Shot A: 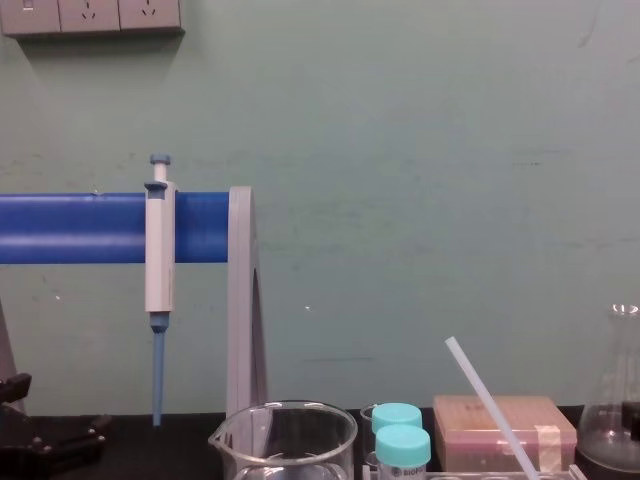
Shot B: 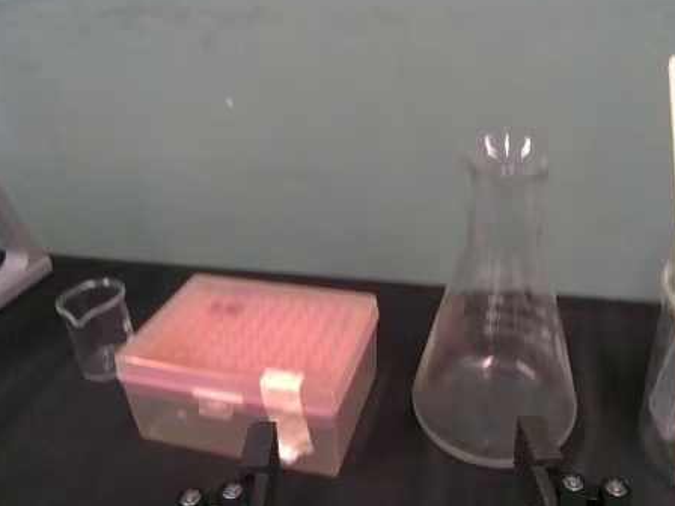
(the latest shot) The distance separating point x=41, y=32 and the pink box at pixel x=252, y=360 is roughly 60.6 centimetres.
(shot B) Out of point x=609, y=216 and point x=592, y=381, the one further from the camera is point x=609, y=216.
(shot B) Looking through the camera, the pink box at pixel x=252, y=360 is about 29.4 centimetres away.
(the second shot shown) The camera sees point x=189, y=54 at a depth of 67.3 centimetres.
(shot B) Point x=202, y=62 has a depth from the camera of 67.3 centimetres.
